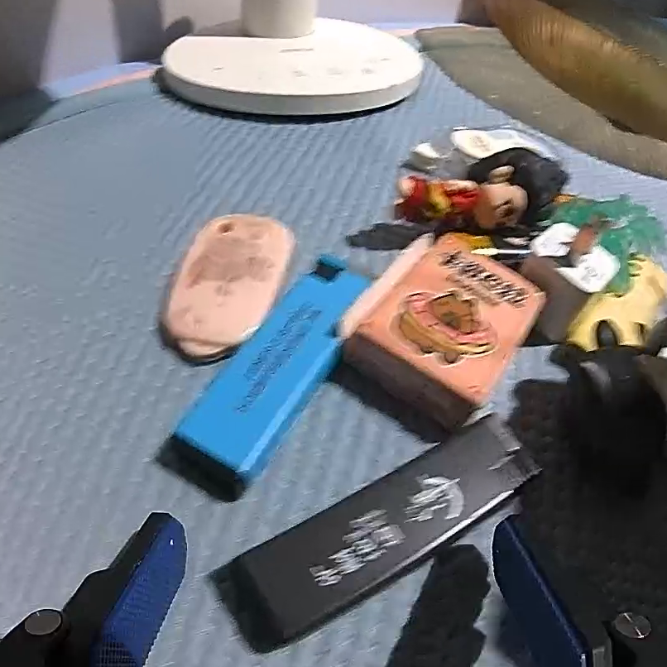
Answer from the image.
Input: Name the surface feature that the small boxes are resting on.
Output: A textured blue-grey surface
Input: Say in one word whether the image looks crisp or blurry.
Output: Blurry
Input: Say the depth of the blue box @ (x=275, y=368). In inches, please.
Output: 5.3in
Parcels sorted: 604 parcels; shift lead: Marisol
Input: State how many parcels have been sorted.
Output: 604 parcels have been sorted.
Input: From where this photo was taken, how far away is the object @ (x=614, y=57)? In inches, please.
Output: 8.4in
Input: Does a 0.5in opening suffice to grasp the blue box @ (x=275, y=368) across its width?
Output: no
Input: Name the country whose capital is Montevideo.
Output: Montevideo is the capital of Uruguay.
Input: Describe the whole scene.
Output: Several small items, including a blue box, a black box, an orange box and a pinkish oval object, lie on a textured blue-grey surface. Small colourful figurines are grouped on the right, and a round white base stands at the back. The tips of a gripper show at the bottom corners.
